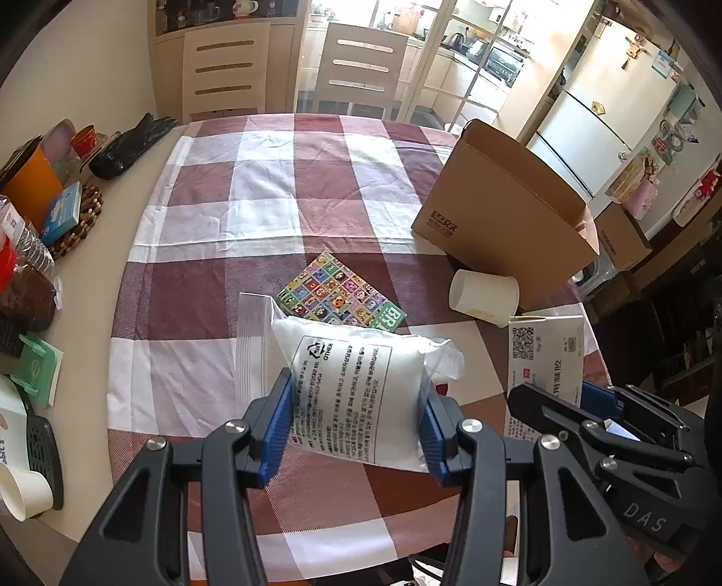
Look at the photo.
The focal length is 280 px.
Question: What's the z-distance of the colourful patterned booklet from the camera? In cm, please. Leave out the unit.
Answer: 28.3

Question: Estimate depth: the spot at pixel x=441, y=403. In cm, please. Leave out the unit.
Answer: 9.1

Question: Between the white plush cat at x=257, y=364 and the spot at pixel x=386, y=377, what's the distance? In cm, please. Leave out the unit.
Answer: not in the image

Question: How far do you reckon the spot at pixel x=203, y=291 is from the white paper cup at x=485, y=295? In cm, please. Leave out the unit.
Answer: 33.9

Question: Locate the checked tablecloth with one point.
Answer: x=270, y=189

